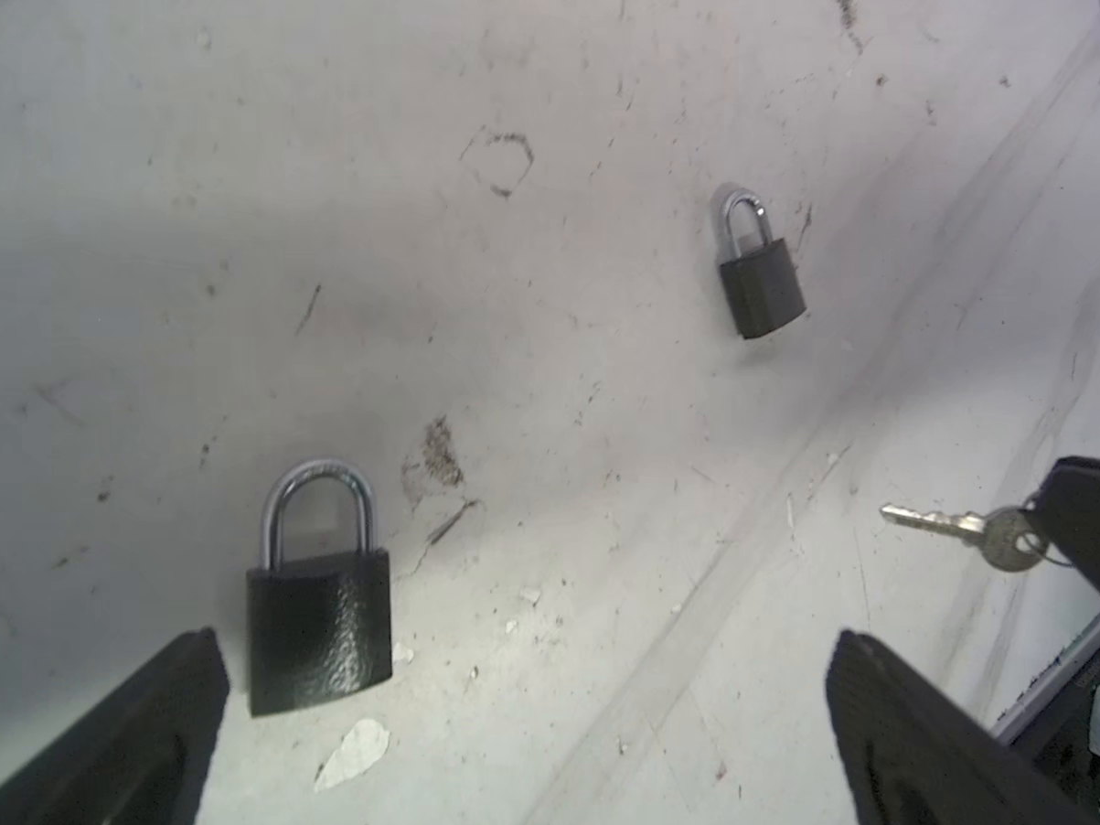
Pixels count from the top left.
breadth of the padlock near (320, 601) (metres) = 0.03
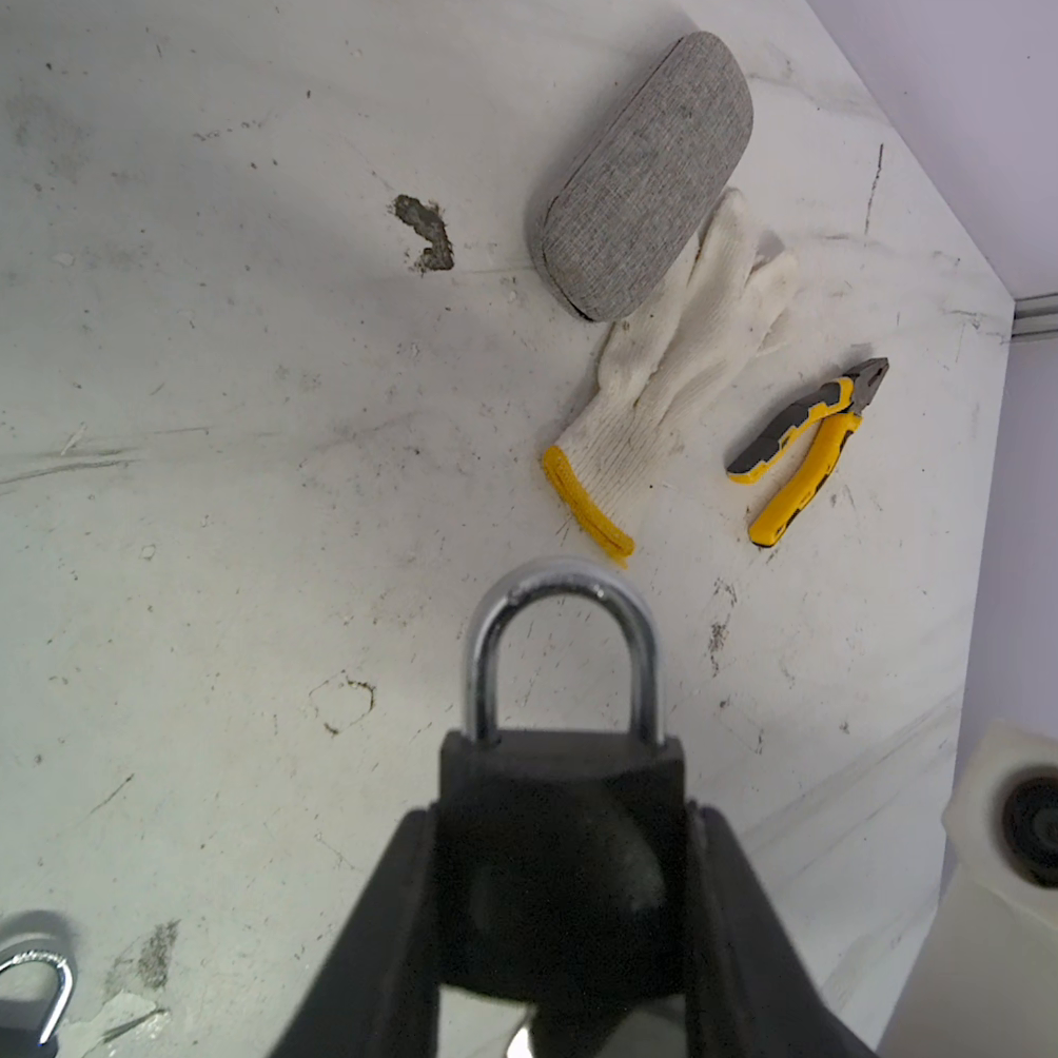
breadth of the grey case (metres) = 0.06
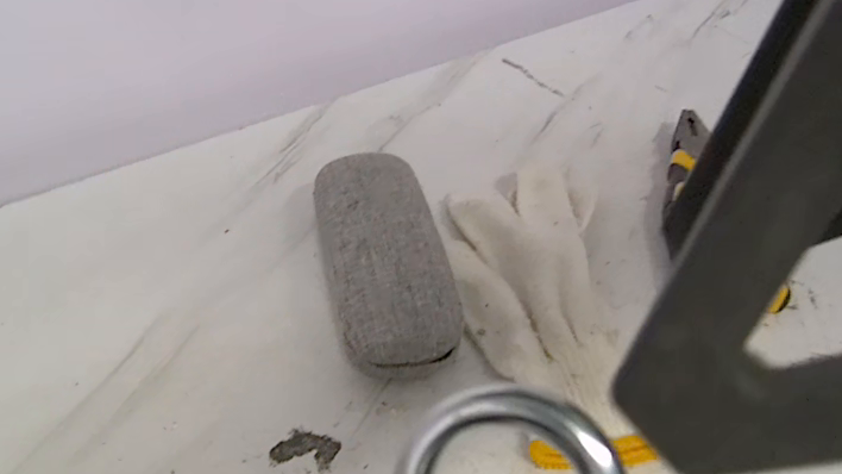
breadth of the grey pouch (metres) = 0.06
